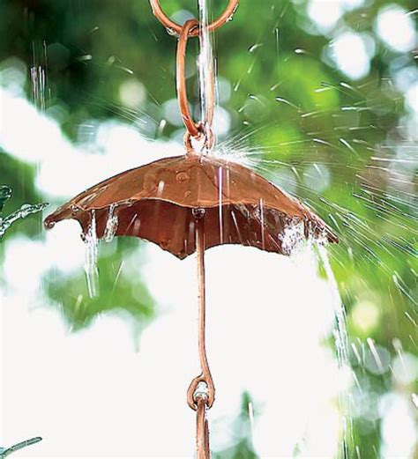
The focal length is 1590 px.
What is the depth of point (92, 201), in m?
0.553
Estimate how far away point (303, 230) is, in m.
0.577
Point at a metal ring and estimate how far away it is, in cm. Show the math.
Pixel: (182, 91)
Opposite edges: (184, 23), (209, 148)
Span in the image = sqrt((209 - 184)^2 + (148 - 23)^2) = 127 px
Physical span ≈ 4.8 cm
Distance from the camera = focal length * physical span / span in the image = 1590 * 4.8 / 127 = 60.1 cm
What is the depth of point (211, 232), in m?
0.654
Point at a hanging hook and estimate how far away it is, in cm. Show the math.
Pixel: (201, 329)
Opposite edges: (197, 407), (201, 217)
Span in the image = sqrt((201 - 197)^2 + (407 - 217)^2) = 190 px
Physical span ≈ 7.0 cm
Distance from the camera = focal length * physical span / span in the image = 1590 * 7.0 / 190 = 58.6 cm
